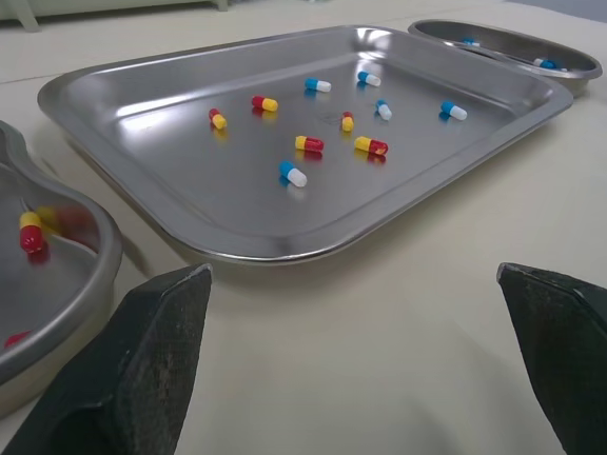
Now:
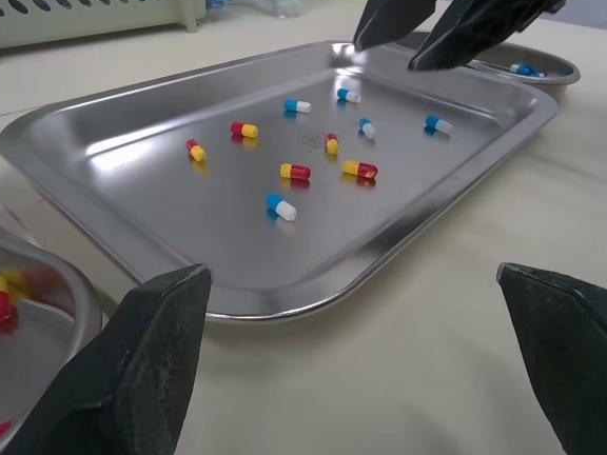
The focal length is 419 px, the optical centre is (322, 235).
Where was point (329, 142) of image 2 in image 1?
[344, 120]
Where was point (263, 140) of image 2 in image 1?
[282, 114]
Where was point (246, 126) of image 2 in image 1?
[266, 101]
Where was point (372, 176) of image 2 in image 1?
[382, 153]
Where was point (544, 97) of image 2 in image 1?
[561, 90]
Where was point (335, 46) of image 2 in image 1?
[360, 31]
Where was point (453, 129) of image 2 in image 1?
[467, 115]
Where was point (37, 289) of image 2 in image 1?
[67, 226]
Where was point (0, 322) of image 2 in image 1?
[33, 253]
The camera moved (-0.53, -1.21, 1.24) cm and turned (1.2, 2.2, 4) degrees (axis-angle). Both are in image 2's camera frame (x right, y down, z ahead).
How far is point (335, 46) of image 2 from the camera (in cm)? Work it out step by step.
In image 1: (360, 31)
Lens distortion: small
With the camera's turn undone = (360, 31) rotated by (-1.2, -2.2, -4) degrees = (330, 41)
Shift in x = 330 - 335 = -5 px, too small to triangulate
Depth by eye ≈ 38.1 cm
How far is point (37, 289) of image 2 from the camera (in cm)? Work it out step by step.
In image 1: (67, 226)
Lens distortion: small
With the camera's turn undone = (67, 226) rotated by (-1.2, -2.2, -4) degrees = (45, 253)
Shift in y = 253 - 289 = -36 px
Pixels from centre = 253 - 235 = 18 px
Depth = (focal length * move down - pixels from centre * move ahead) / shift = (419 * (-1.21) - 18 * 1.24) / (-36) = (-506.99 - 22.32) / (-36) = -529.31 / (-36) = 14.7 cm
